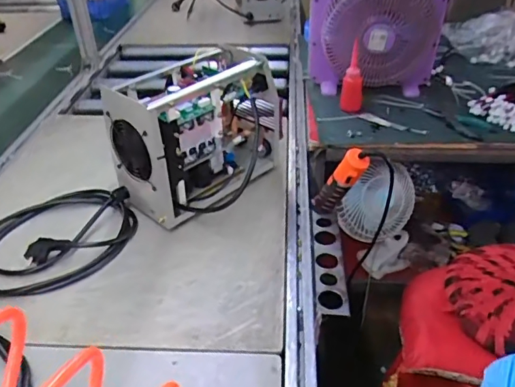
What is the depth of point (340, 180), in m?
0.868
